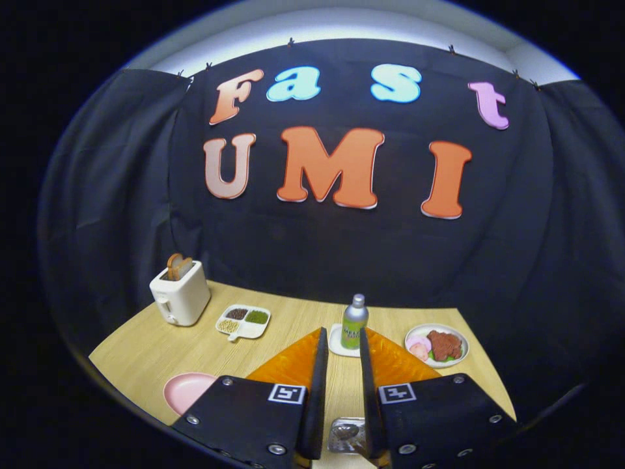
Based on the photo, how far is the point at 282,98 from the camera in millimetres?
623

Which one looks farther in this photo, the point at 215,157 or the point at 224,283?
the point at 224,283

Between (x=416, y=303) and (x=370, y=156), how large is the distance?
0.668 m

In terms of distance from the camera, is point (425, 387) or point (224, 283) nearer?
point (425, 387)

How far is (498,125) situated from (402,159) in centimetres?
42.4

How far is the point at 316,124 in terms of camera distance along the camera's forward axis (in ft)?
2.064

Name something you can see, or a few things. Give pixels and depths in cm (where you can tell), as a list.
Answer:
- white divided dish (243, 321): 59.6 cm
- green bottle (354, 323): 44.9 cm
- orange mat (287, 365): 9.1 cm
- pink plate (186, 391)
- wooden table (137, 352)

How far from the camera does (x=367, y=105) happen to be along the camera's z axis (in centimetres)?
56.1

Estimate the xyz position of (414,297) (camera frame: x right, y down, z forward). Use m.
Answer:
(0.400, 0.288, 0.746)

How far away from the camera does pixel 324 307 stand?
28.48 inches

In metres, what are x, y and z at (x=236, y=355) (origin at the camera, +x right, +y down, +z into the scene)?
(-0.219, 0.362, 0.460)

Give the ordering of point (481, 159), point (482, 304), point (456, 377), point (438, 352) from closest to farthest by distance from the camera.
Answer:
point (456, 377) → point (438, 352) → point (481, 159) → point (482, 304)

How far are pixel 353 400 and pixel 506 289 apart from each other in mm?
796

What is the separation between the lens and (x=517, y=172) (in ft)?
1.512

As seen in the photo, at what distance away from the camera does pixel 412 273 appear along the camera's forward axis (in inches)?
28.15

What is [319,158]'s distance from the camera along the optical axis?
666 millimetres

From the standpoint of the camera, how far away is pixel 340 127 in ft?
2.009

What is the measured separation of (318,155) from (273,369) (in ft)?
2.265
